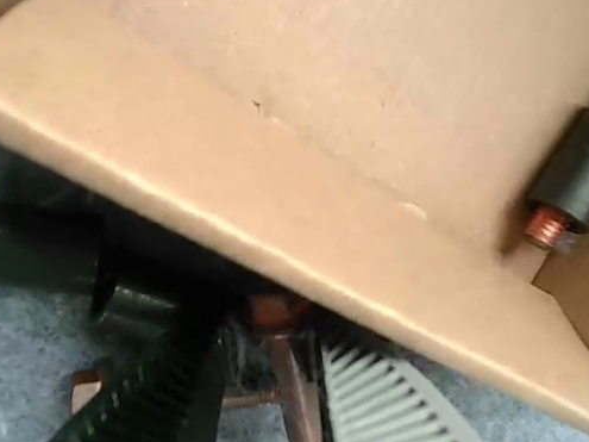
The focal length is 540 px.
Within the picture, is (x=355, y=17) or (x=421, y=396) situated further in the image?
(x=355, y=17)

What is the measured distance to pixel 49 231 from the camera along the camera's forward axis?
104 mm

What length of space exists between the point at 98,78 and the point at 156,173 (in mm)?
22

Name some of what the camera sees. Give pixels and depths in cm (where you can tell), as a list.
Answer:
- cardboard box (251, 201): 8.3 cm
- bolt (300, 428)

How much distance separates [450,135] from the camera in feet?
0.450

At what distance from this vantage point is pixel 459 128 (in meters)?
0.137

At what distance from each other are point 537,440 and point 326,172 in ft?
0.373

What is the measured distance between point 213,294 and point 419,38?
7.7cm

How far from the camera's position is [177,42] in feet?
0.372

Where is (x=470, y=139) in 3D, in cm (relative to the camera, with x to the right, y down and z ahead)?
(4.5, -2.0, 13.9)

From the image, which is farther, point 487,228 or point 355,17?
point 487,228

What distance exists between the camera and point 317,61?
12.3cm

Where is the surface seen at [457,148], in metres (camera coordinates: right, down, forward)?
(0.041, -0.018, 0.138)

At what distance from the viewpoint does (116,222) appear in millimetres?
120

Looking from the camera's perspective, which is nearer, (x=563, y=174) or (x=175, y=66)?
(x=175, y=66)

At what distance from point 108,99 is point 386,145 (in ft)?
0.239

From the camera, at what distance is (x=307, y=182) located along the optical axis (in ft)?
0.344

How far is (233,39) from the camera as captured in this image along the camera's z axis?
0.384 ft
